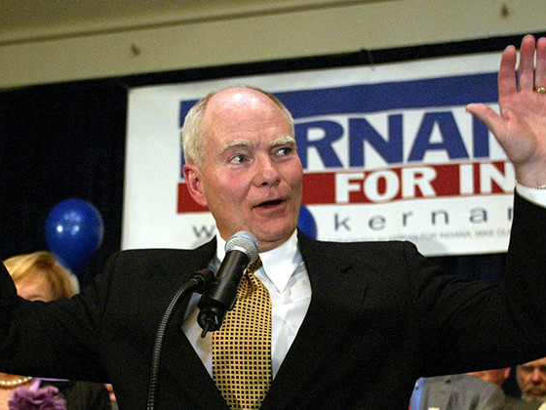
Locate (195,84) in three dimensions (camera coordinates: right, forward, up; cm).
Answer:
(-47, 543, 74)

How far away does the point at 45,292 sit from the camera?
10.9ft

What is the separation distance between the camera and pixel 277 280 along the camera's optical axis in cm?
185

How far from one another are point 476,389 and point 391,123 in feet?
6.50

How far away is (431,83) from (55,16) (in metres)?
2.61

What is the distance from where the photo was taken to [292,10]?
5.63 meters

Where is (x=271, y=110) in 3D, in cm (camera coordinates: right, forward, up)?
(0, 194, 21)

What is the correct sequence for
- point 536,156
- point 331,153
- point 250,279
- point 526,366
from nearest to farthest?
point 536,156 → point 250,279 → point 526,366 → point 331,153

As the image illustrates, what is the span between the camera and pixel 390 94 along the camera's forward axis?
5.05 m

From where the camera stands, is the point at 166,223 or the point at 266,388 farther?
the point at 166,223

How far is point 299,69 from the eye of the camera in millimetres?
5330

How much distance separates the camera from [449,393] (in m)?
3.31

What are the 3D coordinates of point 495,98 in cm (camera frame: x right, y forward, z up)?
(117, 474, 56)

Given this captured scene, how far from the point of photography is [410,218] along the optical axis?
191 inches

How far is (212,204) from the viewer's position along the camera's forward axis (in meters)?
1.97

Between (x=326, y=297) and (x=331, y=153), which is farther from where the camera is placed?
(x=331, y=153)

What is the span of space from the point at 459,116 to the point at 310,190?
0.91m

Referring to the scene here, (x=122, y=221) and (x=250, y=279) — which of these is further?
(x=122, y=221)

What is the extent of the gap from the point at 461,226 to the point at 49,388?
2.45 metres

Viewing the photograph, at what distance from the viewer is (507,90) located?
159 cm

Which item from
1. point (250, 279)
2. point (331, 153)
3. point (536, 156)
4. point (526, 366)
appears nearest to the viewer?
point (536, 156)

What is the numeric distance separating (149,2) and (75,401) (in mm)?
3203

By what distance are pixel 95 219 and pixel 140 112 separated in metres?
0.97
